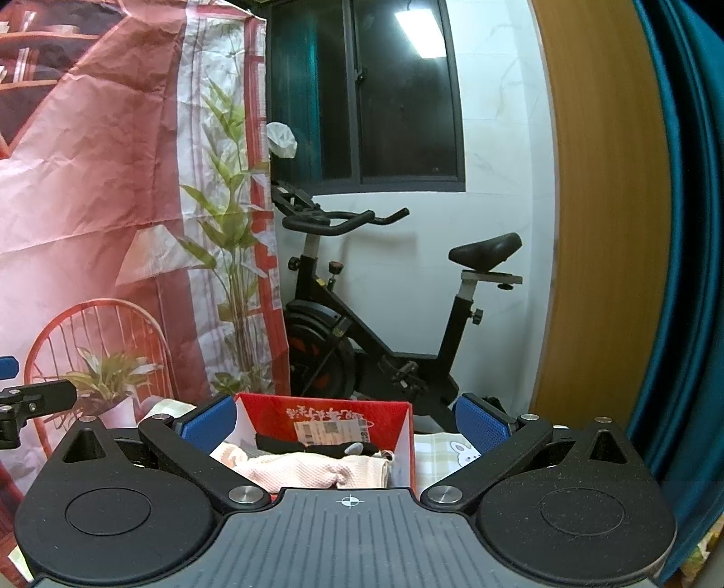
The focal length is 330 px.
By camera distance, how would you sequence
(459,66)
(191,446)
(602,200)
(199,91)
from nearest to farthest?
(191,446) → (602,200) → (199,91) → (459,66)

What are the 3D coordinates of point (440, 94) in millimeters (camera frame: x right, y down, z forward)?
(416, -985, 1220)

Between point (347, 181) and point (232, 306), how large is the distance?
0.871 metres

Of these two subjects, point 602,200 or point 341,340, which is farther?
point 341,340

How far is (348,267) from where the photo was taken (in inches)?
58.93

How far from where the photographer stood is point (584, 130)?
0.506 m

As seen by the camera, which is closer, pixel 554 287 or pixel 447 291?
pixel 554 287

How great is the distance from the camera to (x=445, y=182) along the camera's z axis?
4.285ft

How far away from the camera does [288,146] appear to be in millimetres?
1479

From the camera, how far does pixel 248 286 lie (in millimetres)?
1060

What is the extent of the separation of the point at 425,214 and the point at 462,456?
1.000m

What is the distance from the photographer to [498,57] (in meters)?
0.949

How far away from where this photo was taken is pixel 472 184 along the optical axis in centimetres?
118.9

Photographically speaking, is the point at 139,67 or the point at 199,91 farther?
the point at 199,91

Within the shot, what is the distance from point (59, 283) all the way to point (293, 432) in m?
0.564

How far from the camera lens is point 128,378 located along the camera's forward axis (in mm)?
679

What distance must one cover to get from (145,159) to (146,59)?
282 mm

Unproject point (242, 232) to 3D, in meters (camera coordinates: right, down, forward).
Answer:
(-0.323, -0.263, 1.003)

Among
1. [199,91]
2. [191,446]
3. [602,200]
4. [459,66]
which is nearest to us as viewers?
[191,446]

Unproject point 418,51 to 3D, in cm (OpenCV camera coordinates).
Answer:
(33.4, -122.8, 118.2)

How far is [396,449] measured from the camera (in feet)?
1.692

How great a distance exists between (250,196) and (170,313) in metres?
0.460

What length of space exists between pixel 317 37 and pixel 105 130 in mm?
1447
